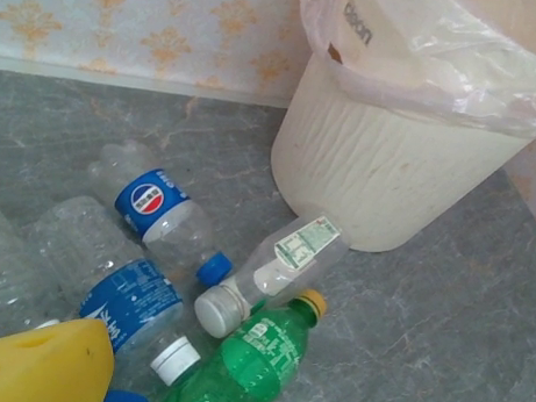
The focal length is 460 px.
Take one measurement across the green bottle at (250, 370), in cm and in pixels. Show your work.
True size ≈ 5.8 cm
Edges: (220, 345), (278, 393)
Apparent size = √((278 − 220)² + (393 − 345)²) = 75 px
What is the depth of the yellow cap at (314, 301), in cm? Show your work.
True size ≈ 2.8 cm
Edges: (303, 290), (324, 311)
Apparent size = √((324 − 303)² + (311 − 290)²) = 30 px
Distance = focal length × true size / apparent size = 460 × 2.8 / 30 = 42.9 cm
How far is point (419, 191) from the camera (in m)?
0.453
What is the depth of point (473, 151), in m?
0.408
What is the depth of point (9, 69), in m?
0.492
